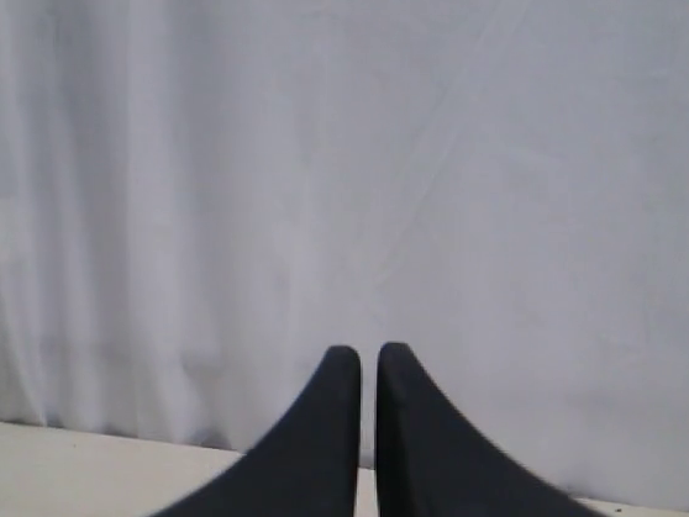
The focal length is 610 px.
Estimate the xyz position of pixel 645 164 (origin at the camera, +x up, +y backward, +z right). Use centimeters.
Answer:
(8.7, -56.4, 27.8)

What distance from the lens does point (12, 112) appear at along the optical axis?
68.3 centimetres

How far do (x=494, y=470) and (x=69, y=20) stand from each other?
694 mm

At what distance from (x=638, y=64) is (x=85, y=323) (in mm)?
668

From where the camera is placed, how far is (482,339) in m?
0.655

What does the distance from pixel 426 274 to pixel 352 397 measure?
1.831 ft

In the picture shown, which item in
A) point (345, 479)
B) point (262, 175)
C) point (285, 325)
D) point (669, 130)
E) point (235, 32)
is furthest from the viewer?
point (285, 325)

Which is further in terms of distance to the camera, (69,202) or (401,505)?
(69,202)

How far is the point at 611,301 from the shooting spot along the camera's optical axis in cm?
61.2

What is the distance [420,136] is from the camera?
59.8cm

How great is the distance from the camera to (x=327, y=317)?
0.686 metres

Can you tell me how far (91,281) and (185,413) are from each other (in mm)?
200

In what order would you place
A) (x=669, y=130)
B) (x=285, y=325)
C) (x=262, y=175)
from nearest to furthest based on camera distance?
(x=669, y=130) → (x=262, y=175) → (x=285, y=325)

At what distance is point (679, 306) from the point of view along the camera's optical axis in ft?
1.968

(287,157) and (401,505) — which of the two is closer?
(401,505)

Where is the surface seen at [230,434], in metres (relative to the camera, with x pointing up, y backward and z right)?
(-0.220, -0.768, -0.142)

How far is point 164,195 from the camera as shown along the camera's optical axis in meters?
0.678

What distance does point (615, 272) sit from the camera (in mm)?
602

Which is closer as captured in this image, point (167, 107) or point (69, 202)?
point (167, 107)

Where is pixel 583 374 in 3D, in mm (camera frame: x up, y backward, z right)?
(-122, -643, 251)

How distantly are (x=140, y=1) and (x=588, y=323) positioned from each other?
55.8 cm

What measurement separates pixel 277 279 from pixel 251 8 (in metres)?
0.283

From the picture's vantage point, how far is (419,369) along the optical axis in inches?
4.00
